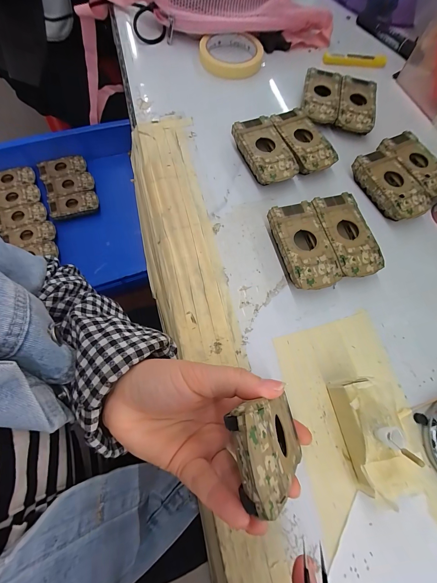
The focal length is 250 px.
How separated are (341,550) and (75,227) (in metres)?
0.627

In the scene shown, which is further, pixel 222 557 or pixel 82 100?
pixel 82 100

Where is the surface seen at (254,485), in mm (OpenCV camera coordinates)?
(16, 87, 114)

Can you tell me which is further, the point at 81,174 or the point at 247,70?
the point at 81,174

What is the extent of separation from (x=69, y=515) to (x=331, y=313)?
0.888 feet

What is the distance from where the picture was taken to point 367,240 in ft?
0.880

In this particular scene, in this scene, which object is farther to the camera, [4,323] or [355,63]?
[355,63]

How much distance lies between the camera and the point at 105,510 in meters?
0.211

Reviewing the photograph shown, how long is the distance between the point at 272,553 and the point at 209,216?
309mm

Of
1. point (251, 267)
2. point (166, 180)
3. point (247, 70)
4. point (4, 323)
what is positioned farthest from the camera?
point (247, 70)

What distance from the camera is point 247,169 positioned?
1.073 ft

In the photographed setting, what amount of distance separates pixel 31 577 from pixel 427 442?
1.007ft

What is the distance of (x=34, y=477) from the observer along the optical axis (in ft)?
0.536

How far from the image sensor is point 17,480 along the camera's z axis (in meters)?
0.152

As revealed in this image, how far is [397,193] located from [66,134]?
2.073ft

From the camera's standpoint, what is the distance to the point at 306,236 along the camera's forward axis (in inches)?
10.69

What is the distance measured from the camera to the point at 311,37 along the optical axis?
1.409ft

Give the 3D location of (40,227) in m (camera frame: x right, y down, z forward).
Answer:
(-0.367, -0.133, 0.522)

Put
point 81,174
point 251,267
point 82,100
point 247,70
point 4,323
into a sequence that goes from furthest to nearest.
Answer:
point 82,100 → point 81,174 → point 247,70 → point 251,267 → point 4,323

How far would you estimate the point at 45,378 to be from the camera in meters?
0.192

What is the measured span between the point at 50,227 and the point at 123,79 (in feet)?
1.017

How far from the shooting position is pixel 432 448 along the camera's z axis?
0.222 meters

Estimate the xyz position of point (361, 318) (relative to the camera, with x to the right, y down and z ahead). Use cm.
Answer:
(14.8, 2.8, 26.1)
